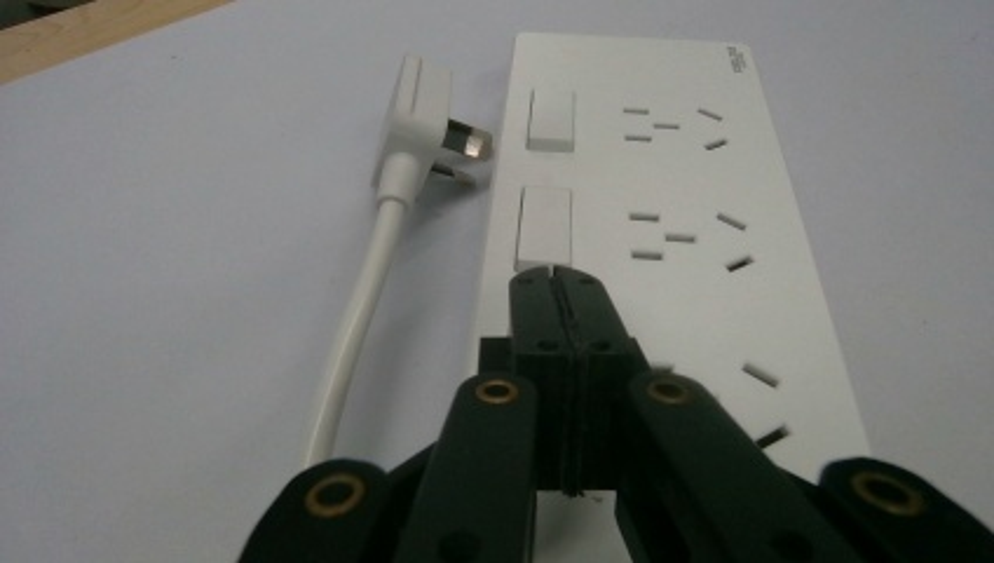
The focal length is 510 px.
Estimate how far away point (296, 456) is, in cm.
12.8
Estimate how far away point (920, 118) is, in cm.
19.6
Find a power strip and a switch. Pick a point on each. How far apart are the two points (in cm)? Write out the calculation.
Power strip: at (643, 195), depth ≈ 14.2 cm
Switch: at (549, 120), depth ≈ 15.5 cm
Difference in the image plane ≈ 3.5 cm
Depth difference = 15.5 - 14.2 = 1.3 cm
Total distance = √(difference in the image plane² + depth difference²) = √(3.5² + 1.3²) = 3.7 cm
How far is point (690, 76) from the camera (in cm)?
17.1
